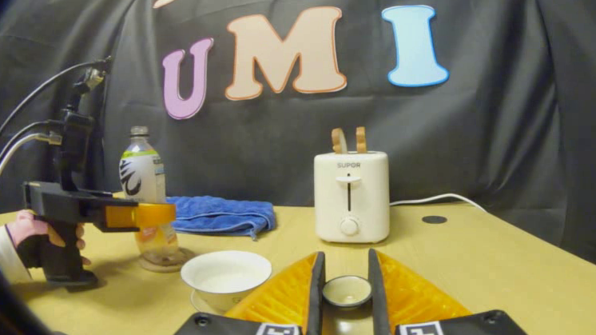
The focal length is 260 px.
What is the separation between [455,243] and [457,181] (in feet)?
1.022

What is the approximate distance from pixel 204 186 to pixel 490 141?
0.968 meters

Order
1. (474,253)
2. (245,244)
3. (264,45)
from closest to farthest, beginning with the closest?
(474,253), (245,244), (264,45)

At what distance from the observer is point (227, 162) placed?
0.878m

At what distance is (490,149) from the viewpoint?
551mm

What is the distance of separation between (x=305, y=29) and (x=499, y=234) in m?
0.839

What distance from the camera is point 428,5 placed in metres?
0.578

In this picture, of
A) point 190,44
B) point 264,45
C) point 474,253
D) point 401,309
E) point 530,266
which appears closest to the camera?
point 401,309

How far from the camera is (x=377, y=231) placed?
423mm

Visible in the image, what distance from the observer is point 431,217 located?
21.37 inches

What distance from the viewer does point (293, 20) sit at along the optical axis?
28.65 inches

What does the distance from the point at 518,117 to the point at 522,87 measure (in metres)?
0.105

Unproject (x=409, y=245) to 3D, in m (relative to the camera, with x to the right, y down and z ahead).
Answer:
(0.191, 0.161, 0.403)

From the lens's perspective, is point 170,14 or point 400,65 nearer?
point 400,65

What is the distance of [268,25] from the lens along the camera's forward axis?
75.2 centimetres

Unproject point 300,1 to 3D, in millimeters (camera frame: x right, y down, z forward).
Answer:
(-23, -644, 713)

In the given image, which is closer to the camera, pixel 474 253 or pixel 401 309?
pixel 401 309

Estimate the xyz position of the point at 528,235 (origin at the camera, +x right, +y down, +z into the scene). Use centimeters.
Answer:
(41.6, 15.9, 31.4)

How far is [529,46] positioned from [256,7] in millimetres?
942

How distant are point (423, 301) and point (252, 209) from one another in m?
0.536

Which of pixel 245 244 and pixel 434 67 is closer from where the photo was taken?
pixel 245 244

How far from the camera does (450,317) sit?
0.068 m

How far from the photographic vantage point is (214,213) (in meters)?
0.552
